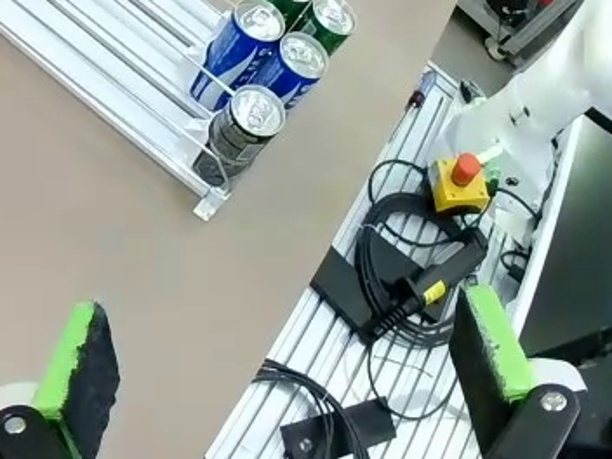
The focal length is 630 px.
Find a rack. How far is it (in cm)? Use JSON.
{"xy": [84, 4], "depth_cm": 68.2}
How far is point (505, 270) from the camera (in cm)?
94.9
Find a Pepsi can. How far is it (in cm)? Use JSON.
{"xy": [254, 28], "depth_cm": 57.5}
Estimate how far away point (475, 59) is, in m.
2.478
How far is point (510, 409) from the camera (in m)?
0.105
